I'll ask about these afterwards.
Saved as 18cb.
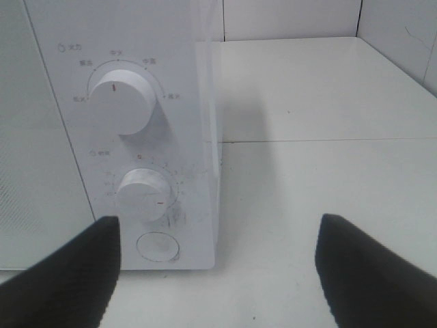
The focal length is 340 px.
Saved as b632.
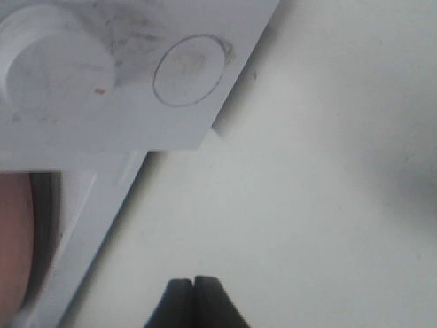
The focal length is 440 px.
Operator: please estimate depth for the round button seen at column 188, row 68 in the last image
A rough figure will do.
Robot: About 188 millimetres.
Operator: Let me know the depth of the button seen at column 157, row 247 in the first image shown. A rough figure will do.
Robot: About 287 millimetres.
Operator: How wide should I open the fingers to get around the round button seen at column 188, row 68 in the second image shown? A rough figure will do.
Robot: About 35 millimetres.
